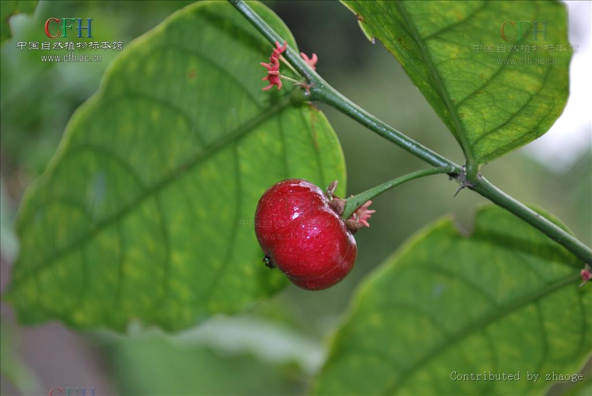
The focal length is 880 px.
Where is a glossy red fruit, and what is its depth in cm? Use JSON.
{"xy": [303, 234], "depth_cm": 10.8}
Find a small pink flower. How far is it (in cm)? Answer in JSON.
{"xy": [274, 67], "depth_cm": 11.7}
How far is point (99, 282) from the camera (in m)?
0.156
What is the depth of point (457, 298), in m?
0.151
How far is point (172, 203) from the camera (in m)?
0.148
